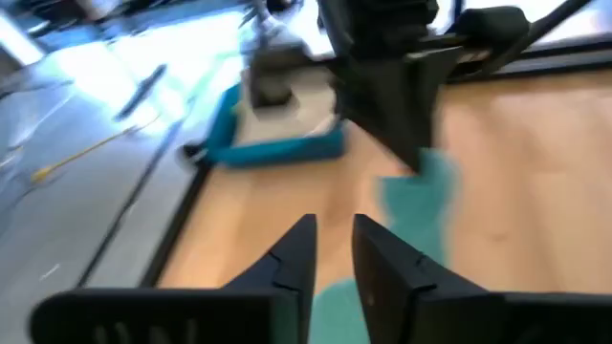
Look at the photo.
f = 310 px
Are the gripper fingertips closer than 30 inches to the teal towel seen at (415, 196)?
A) No
B) Yes
-> B
